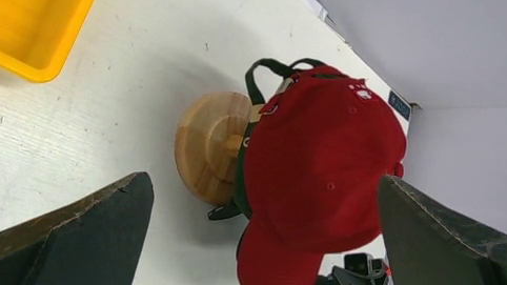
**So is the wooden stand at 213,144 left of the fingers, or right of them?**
Left.

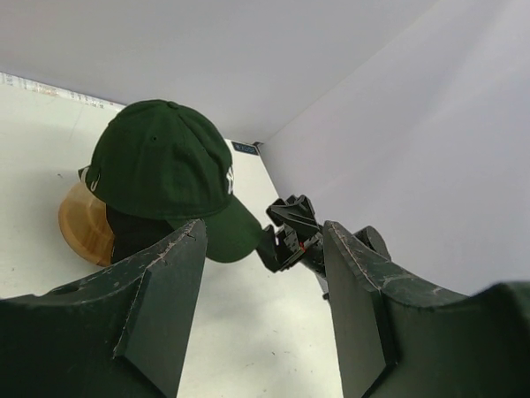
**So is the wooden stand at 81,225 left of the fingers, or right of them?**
Left.

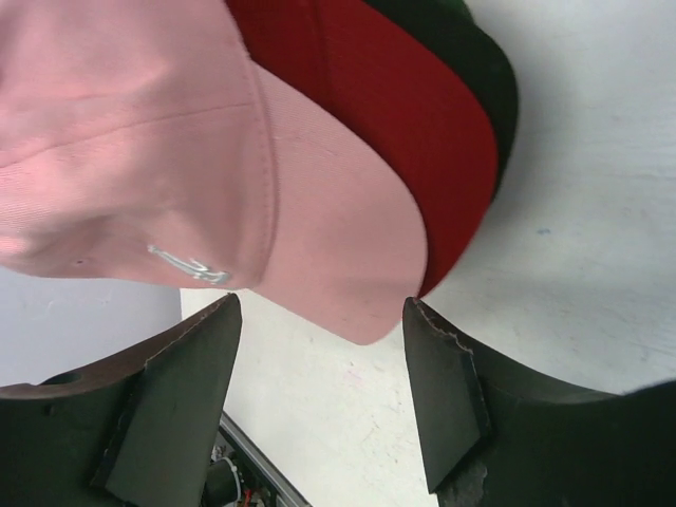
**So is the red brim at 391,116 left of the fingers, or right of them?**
Right.

